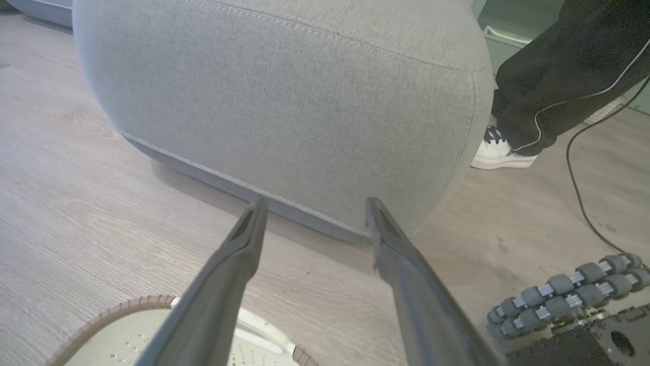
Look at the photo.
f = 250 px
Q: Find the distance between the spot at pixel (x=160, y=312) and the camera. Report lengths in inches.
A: approx. 8.7 inches
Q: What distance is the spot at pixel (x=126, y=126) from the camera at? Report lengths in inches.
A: approx. 15.2 inches
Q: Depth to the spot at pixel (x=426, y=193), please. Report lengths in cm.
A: approx. 28.0 centimetres
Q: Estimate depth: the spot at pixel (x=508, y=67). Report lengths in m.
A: approx. 0.680 metres
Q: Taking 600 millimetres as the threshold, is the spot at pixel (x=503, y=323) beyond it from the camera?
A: no
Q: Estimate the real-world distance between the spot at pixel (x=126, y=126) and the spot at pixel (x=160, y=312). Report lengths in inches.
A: approx. 12.1 inches
